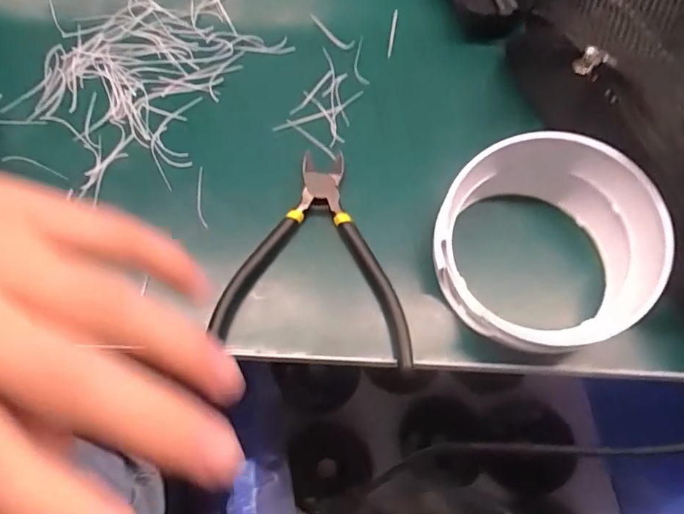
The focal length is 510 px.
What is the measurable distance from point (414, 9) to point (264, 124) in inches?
5.96

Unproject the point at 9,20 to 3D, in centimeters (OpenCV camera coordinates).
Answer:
(-25.8, -18.3, 38.4)

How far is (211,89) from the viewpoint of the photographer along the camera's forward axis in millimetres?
367

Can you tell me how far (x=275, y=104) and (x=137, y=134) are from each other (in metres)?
0.099

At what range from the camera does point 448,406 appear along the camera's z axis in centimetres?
62.9

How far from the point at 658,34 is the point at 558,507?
498mm

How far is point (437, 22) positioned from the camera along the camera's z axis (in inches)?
15.35

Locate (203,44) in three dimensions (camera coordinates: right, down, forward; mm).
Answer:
(-105, -160, 382)

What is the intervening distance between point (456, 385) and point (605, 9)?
1.411ft

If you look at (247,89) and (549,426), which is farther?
(549,426)

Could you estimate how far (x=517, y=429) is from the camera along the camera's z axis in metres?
0.627

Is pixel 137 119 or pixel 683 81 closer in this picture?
pixel 683 81

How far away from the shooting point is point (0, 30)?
38.2 cm

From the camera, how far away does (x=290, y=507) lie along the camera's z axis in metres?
0.486

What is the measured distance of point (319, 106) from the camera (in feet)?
1.195

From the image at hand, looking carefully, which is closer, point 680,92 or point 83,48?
point 680,92

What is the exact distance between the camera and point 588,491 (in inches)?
23.45

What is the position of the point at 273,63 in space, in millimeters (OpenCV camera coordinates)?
(-52, -145, 382)

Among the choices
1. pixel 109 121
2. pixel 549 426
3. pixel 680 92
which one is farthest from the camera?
pixel 549 426

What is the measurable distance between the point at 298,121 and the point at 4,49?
0.775 feet

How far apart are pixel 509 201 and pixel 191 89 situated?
0.237m

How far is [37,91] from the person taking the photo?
36.3 centimetres

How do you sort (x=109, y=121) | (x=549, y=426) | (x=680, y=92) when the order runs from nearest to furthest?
(x=680, y=92), (x=109, y=121), (x=549, y=426)
